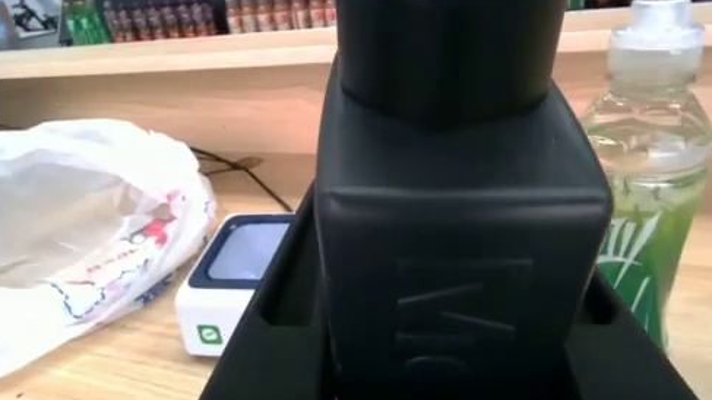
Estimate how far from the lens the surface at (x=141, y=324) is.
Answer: 43.1 centimeters
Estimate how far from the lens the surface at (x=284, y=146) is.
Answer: 74.5 centimeters
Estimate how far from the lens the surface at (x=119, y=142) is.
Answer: 59.2 centimeters
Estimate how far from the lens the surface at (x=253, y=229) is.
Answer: 42.1 centimeters
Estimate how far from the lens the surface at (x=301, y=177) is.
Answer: 66.2 centimeters
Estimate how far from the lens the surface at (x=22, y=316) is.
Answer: 42.7 centimeters
